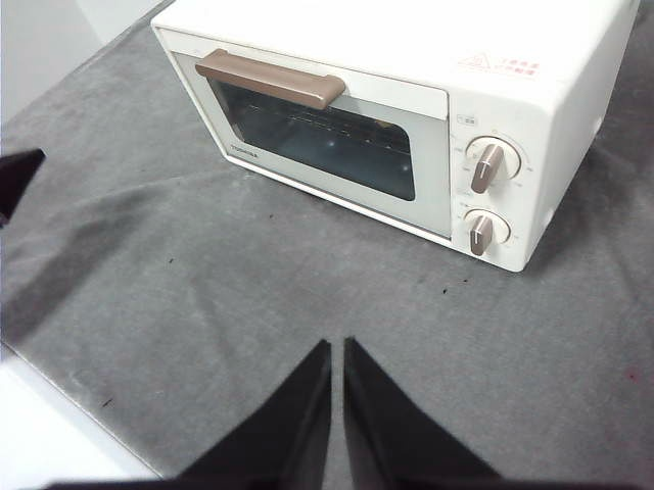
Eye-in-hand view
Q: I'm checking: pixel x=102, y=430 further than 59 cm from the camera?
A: No
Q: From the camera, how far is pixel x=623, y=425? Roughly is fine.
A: 33 cm
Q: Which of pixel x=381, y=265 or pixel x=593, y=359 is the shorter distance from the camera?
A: Pixel x=593, y=359
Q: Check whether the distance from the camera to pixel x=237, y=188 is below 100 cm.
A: Yes
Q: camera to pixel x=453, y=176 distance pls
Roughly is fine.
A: 34 cm
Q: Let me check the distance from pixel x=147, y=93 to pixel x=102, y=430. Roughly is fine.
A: 51 cm
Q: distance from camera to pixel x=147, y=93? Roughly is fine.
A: 72 cm
